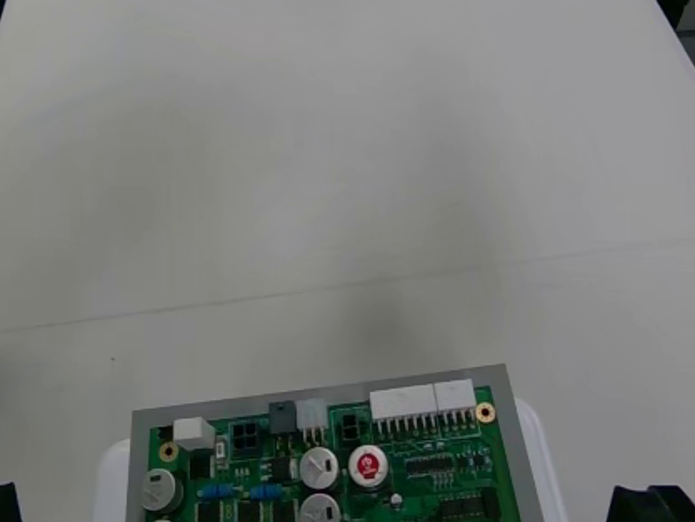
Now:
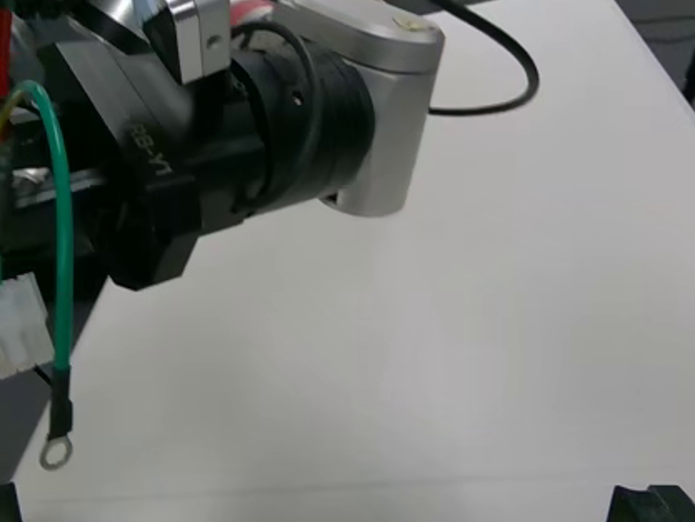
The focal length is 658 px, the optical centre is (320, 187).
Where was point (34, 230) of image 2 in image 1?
moved
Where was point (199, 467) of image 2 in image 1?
[131, 290]
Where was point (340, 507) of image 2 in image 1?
[286, 316]
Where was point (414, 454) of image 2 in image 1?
[352, 261]
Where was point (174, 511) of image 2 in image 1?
[112, 334]
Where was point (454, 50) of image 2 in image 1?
out of view
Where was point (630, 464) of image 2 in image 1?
[552, 257]
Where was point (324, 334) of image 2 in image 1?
[245, 147]
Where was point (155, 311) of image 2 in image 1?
[47, 128]
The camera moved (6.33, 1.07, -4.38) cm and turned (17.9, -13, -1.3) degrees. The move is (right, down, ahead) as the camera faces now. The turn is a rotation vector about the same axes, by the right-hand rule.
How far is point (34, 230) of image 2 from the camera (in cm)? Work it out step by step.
In image 1: it moved, so can't triangulate
Depth ≈ 25.3 cm
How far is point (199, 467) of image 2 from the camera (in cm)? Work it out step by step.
In image 1: (131, 290)
Lens distortion: small
Without the rotation = (131, 290) rotated by (-17.9, 13, 1.3) degrees = (270, 508)
Shift in x = 270 - 199 = 71 px
Pixels from centre = 270 - 320 = -50 px
Depth = (focal length * move right - pixels from centre * move ahead) / shift = (658 * 6.33 - (-50) * (-4.38)) / 71 = (4165.14 - 219) / 71 = 3946.14 / 71 = 55.6 cm
